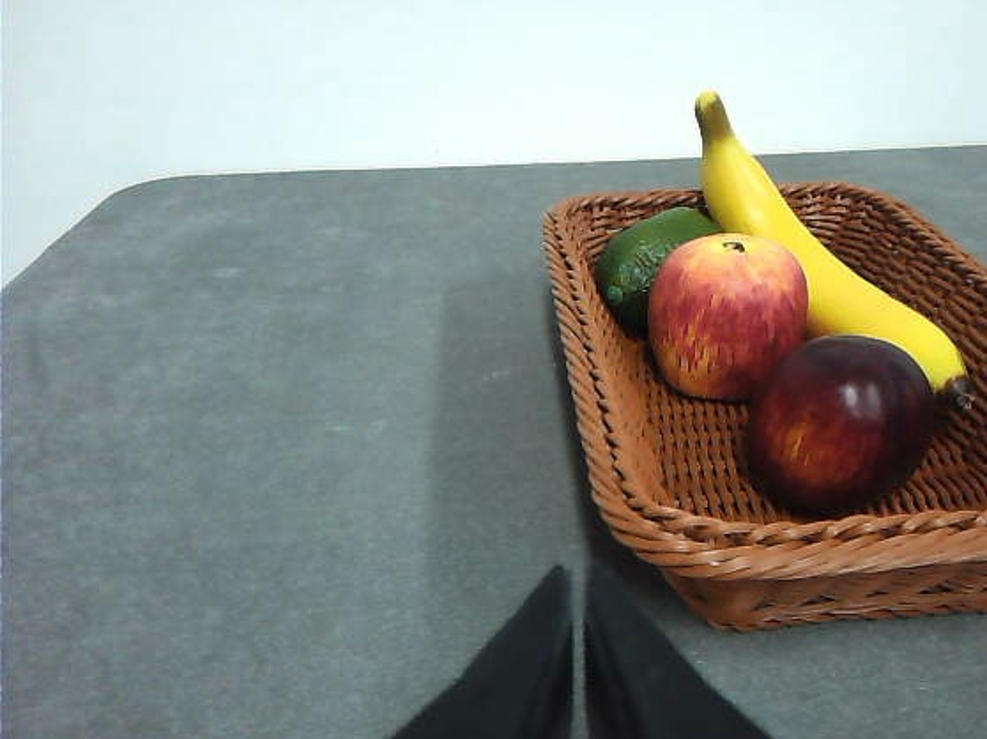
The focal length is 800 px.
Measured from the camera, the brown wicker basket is 8.4 inches away.
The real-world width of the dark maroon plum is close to 2.3 inches.
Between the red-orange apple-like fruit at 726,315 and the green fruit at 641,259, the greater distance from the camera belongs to the green fruit.
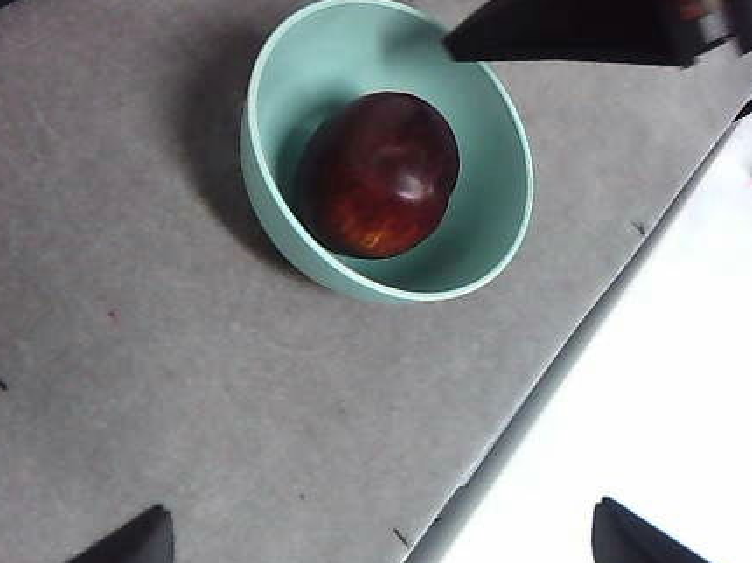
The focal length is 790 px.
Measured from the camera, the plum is 11.4 inches away.
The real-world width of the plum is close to 2.3 inches.
